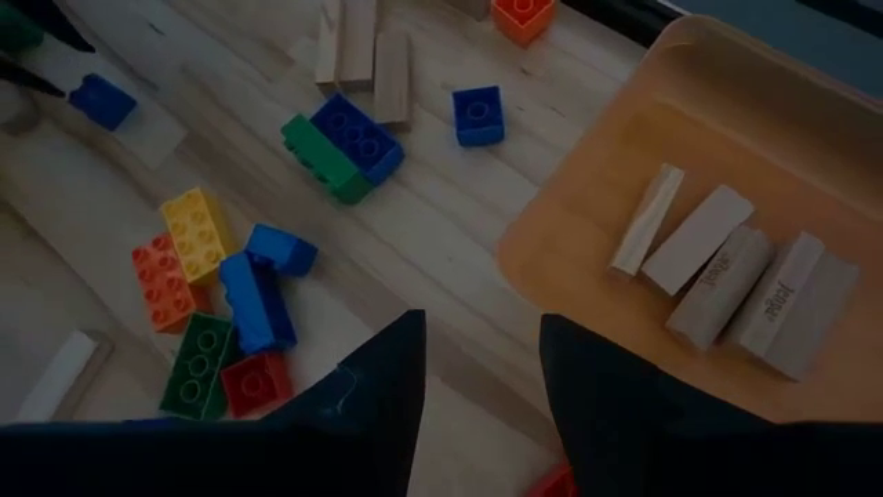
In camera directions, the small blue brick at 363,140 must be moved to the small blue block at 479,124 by 3.1in to the right, 0.4in up and 0.1in back.
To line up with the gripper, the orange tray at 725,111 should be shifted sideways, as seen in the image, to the left.
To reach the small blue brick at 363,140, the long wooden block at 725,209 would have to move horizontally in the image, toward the left.
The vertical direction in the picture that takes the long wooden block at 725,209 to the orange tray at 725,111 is up.
